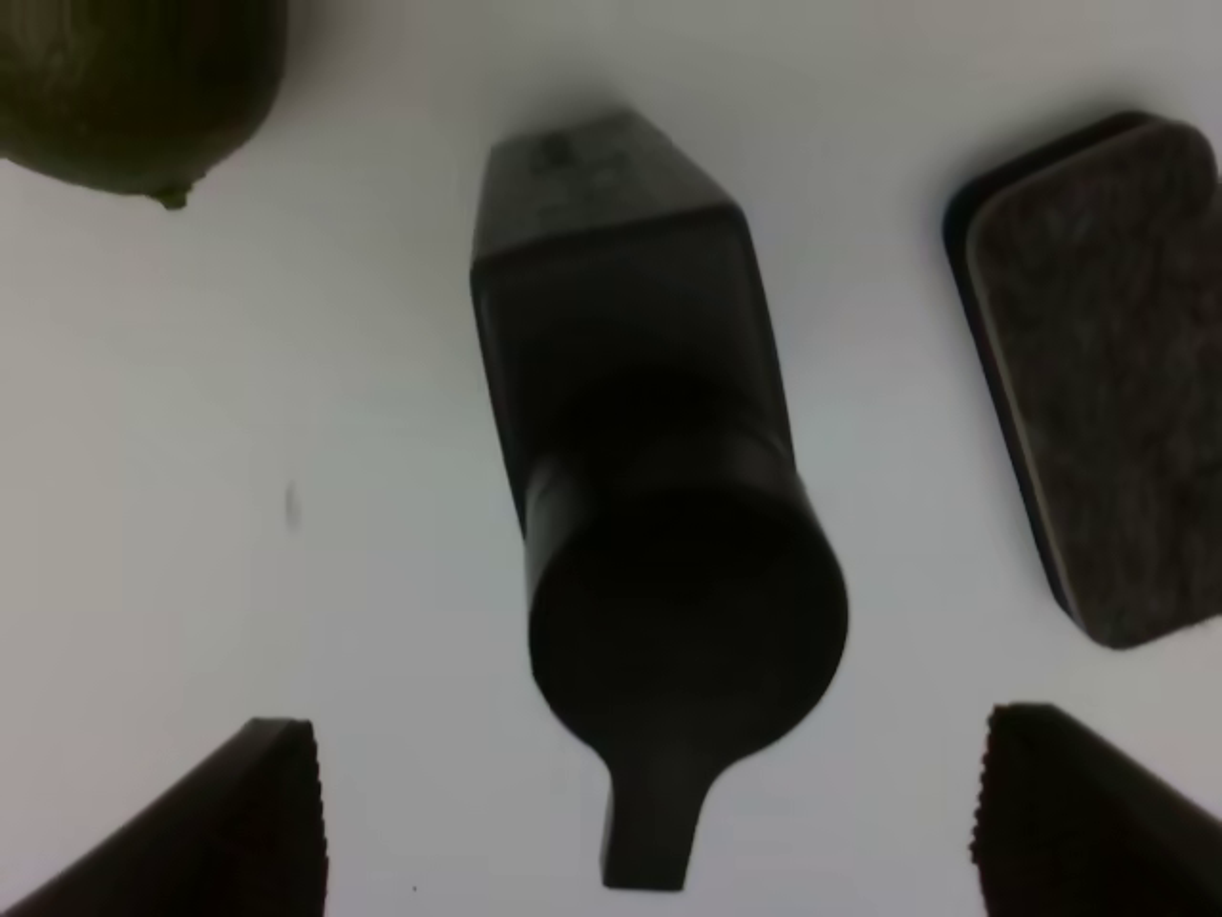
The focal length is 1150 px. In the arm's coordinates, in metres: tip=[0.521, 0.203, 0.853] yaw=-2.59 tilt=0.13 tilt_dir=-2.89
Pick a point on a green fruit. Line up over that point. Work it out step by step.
Green fruit: pixel (128, 96)
Spot straight below the gripper: (653, 748)
Offset right in the image: about -0.063 m
Offset up in the image: about 0.056 m
Image right, in the arm's axes = (cos(yaw), sin(yaw)) = (cos(-2.59), sin(-2.59)) = (-0.852, -0.524)
Image up, in the arm's axes = (-sin(yaw), cos(yaw)) = (0.524, -0.852)
Move = offset right * image right + offset up * image up = -0.063 * (-0.852, -0.524) + 0.056 * (0.524, -0.852) = (0.083, -0.015) m
New position = tip + move = (0.521, 0.203) + (0.083, -0.015) = (0.604, 0.188) m
Length of the move = sqrt(0.083^2 + (-0.015)^2) = 0.084 m
Lined up already (within 0.02 m)? 0.084 >= 0.02, so no
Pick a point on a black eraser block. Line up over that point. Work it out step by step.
Black eraser block: pixel (1083, 247)
Spot straight below the gripper: (653, 748)
Offset right in the image: about 0.106 m
Offset up in the image: about 0.018 m
Image right, in the arm's axes = (cos(yaw), sin(yaw)) = (cos(-2.59), sin(-2.59)) = (-0.852, -0.524)
Image up, in the arm's axes = (-sin(yaw), cos(yaw)) = (0.524, -0.852)
Move = offset right * image right + offset up * image up = 0.106 * (-0.852, -0.524) + 0.018 * (0.524, -0.852) = (-0.081, -0.071) m
New position = tip + move = (0.521, 0.203) + (-0.081, -0.071) = (0.440, 0.132) m
Length of the move = sqrt((-0.081)^2 + (-0.071)^2) = 0.108 m
Lined up already (within 0.02 m)? 0.108 >= 0.02, so no
